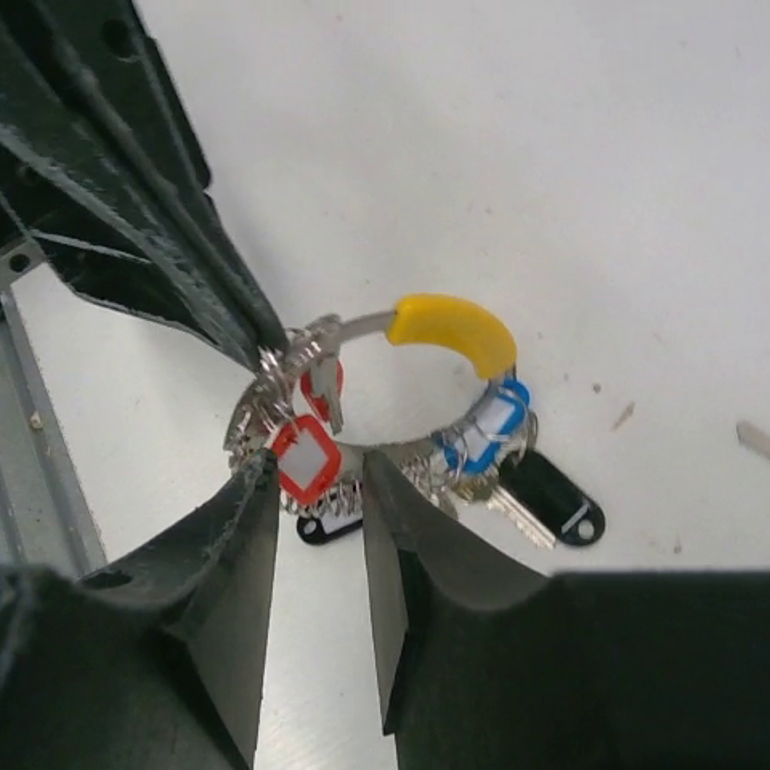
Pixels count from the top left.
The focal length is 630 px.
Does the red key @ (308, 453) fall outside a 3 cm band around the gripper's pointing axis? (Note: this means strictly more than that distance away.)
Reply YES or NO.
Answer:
NO
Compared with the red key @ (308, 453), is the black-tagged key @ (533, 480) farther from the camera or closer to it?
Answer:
farther
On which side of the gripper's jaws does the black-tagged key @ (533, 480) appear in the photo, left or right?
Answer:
right
